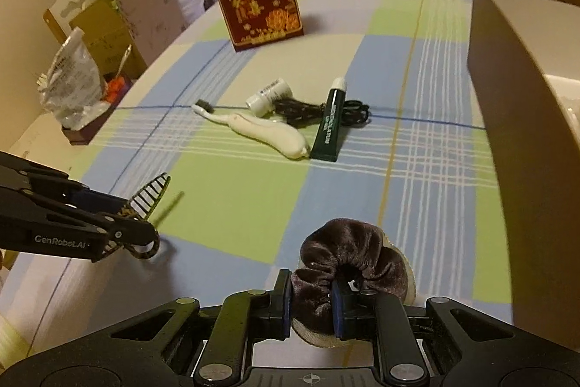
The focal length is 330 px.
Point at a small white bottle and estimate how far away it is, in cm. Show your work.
Pixel: (262, 103)
Edge pixels: (250, 111), (289, 86)
Size in the image = sqrt((289 - 250)**2 + (111 - 86)**2) = 46 px
Physical size ~ 4.9 cm
Distance = focal length * physical size / size in the image = 330 * 4.9 / 46 = 35.2 cm
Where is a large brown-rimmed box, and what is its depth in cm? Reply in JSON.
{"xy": [538, 46], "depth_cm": 28.8}
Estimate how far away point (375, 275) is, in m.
0.13
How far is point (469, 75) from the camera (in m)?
0.34
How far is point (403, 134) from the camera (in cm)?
29.8
